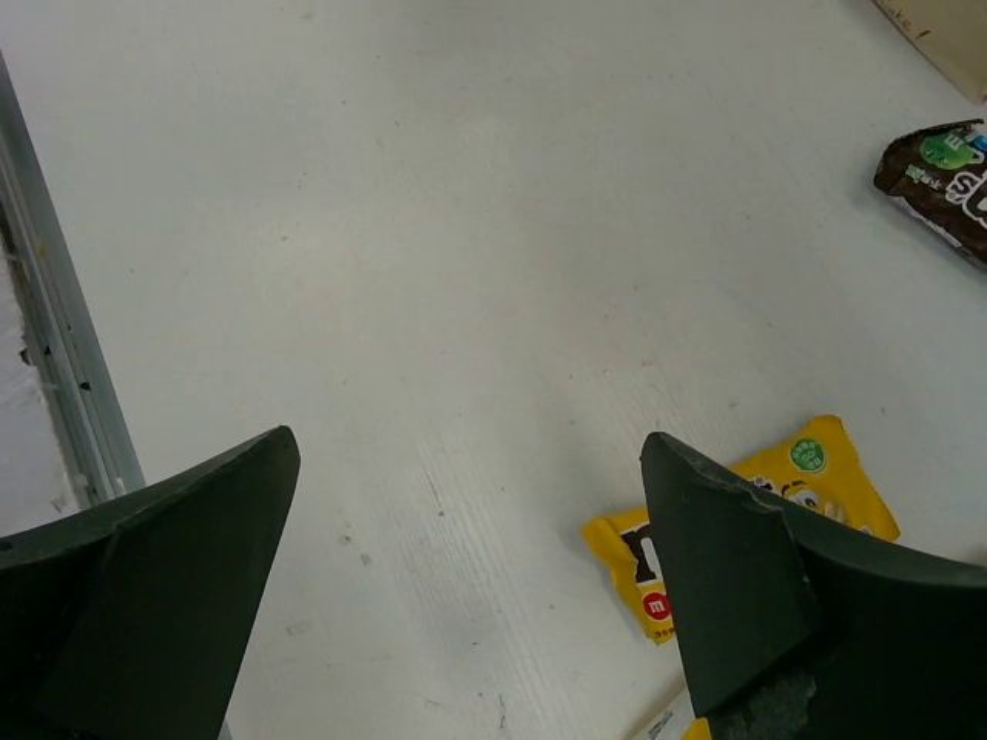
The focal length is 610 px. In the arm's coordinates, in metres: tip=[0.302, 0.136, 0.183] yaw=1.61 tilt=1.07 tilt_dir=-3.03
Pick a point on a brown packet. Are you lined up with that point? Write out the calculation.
Brown packet: at (933, 168)
Going straight down, the gripper lands at: (528, 467)
Gap right in the picture ≈ 0.190 m
Gap up in the picture ≈ 0.135 m
Picture right, in the arm's axes = (cos(yaw), sin(yaw)) = (cos(1.61), sin(1.61)) = (-0.039, 0.999)
Picture up, in the arm's axes = (-sin(yaw), cos(yaw)) = (-0.999, -0.039)
Move = gap right * picture right + gap up * picture up = 0.190 * (-0.039, 0.999) + 0.135 * (-0.999, -0.039) = (-0.142, 0.185) m
Target = tip + move = (0.302, 0.136) + (-0.142, 0.185) = (0.160, 0.321) m
Length of the move = sqrt((-0.142)^2 + 0.185^2) = 0.233 m
Lined up (within 0.02 m)? 0.233 >= 0.02, so no
